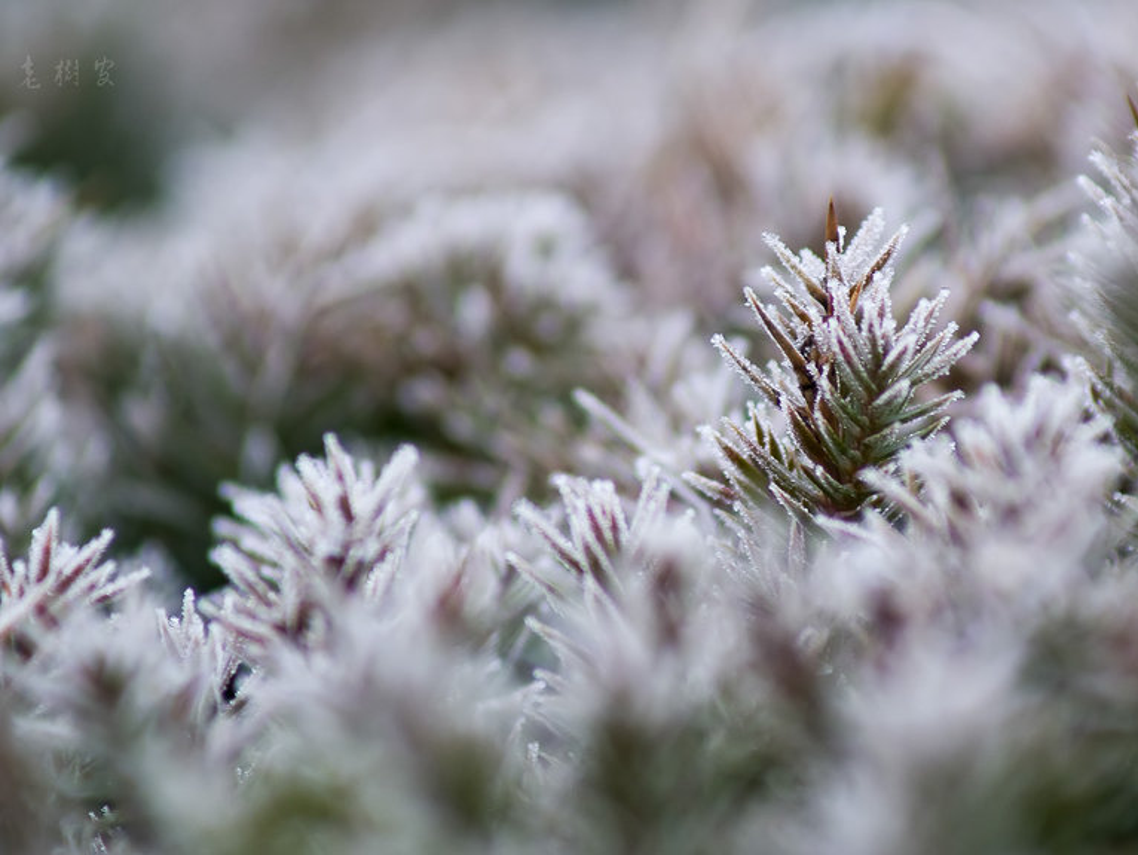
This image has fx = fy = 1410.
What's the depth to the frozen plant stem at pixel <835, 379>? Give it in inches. Its depth is about 5.9 inches.
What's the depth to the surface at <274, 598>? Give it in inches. Its depth is about 5.8 inches.
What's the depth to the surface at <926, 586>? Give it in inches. Its depth is about 5.1 inches.
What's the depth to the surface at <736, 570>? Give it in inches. Its depth is about 5.9 inches.
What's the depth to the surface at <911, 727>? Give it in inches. Its depth is about 4.4 inches.
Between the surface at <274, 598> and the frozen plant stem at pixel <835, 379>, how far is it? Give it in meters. Just about 0.063 meters.
